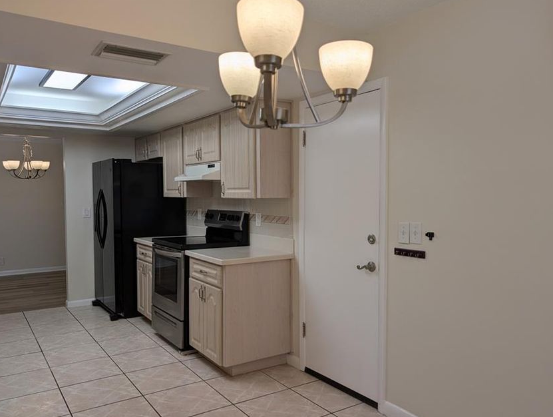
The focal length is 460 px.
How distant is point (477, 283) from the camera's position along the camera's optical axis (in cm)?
225

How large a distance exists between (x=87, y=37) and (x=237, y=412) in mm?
2258

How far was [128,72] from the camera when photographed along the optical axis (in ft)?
8.90

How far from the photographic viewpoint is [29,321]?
15.9 ft

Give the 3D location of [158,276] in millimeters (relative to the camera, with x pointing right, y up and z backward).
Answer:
(-1094, -628, -4227)

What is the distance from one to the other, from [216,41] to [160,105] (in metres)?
1.61

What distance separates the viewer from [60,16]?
1.96m

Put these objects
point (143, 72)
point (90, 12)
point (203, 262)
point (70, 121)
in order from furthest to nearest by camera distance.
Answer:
point (70, 121)
point (203, 262)
point (143, 72)
point (90, 12)

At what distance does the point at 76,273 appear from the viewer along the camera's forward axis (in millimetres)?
5558

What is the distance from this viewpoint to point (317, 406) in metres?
2.89

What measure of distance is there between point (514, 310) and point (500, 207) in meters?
0.48

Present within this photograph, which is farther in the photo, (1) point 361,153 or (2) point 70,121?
(2) point 70,121

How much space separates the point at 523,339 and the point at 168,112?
10.5ft

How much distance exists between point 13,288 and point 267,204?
185 inches

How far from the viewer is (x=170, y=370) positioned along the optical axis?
11.4 ft

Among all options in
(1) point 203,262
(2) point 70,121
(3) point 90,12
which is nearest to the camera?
(3) point 90,12

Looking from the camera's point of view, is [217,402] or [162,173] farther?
[162,173]

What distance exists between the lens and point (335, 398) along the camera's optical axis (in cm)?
300

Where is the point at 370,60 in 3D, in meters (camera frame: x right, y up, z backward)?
(0.28, 0.45, -1.38)

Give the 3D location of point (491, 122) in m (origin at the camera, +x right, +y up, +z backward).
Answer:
(1.03, 0.41, -2.18)

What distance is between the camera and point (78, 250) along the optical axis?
18.3ft

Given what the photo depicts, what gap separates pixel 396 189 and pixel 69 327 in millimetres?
3669

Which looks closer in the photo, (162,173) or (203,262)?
(203,262)
